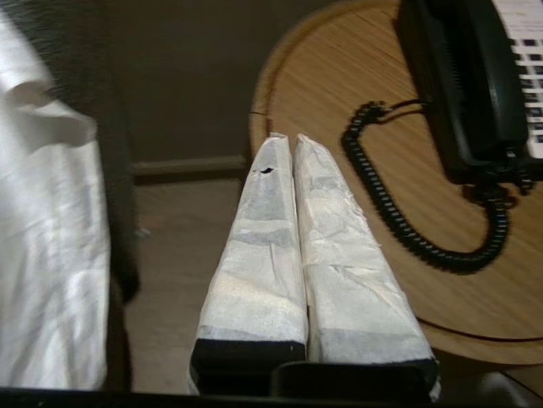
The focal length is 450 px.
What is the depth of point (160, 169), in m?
0.955
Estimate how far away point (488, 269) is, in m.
0.362
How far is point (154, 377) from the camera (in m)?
0.854
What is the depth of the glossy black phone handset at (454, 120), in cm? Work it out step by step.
Real span ≈ 21.1 cm
Edges: (400, 242), (500, 19)
Apparent span = √((500 − 400)² + (242 − 19)²) = 244 px
Distance from the camera = focal length × real span ÷ apparent span = 450 × 21.1 ÷ 244 = 38.9 cm
